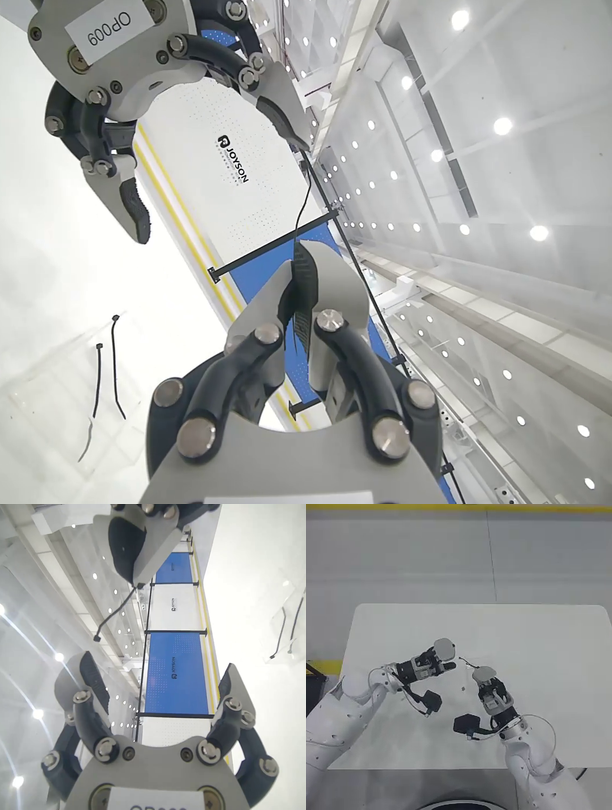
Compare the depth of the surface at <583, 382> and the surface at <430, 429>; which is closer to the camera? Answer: The surface at <430, 429>
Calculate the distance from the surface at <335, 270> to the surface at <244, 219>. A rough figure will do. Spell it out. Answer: One hundred fifty-three centimetres
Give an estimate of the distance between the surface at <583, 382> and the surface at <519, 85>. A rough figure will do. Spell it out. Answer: Three hundred eighty-four centimetres
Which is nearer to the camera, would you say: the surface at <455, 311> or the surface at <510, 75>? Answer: The surface at <510, 75>
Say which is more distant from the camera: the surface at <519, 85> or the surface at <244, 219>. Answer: The surface at <519, 85>
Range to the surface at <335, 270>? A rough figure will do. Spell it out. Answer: Ten centimetres
